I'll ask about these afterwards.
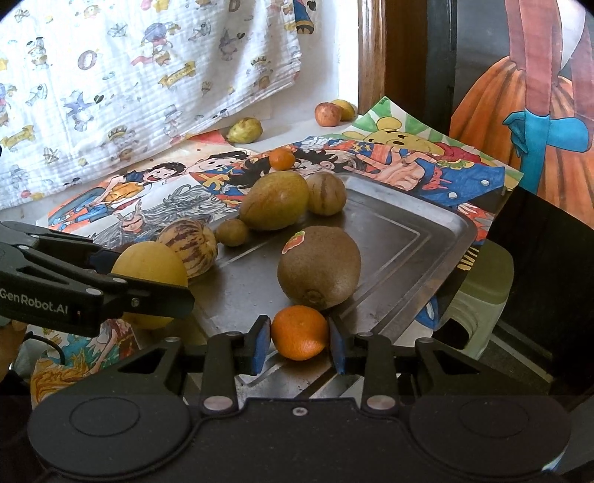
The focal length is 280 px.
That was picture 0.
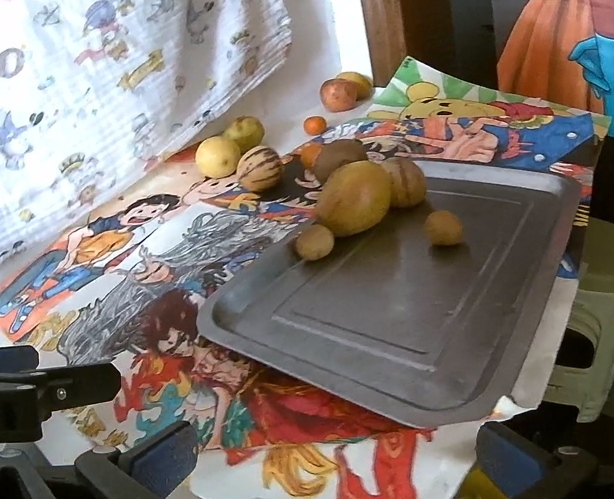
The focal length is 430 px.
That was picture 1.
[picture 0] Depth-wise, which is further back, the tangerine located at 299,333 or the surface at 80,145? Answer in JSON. {"value": "surface at 80,145"}
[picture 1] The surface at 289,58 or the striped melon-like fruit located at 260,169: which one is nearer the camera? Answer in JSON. {"value": "striped melon-like fruit located at 260,169"}
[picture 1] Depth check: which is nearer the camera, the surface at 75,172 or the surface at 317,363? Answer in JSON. {"value": "surface at 317,363"}
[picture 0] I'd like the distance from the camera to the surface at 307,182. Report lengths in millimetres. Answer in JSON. {"value_mm": 279}
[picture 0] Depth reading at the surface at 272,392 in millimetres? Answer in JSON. {"value_mm": 145}
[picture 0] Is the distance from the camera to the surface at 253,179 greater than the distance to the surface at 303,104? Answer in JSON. {"value": false}
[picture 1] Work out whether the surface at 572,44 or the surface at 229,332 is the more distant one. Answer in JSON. {"value": "surface at 572,44"}
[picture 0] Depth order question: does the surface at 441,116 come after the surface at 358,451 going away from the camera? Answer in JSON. {"value": true}
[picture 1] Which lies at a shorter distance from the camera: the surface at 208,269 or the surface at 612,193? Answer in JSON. {"value": "surface at 208,269"}
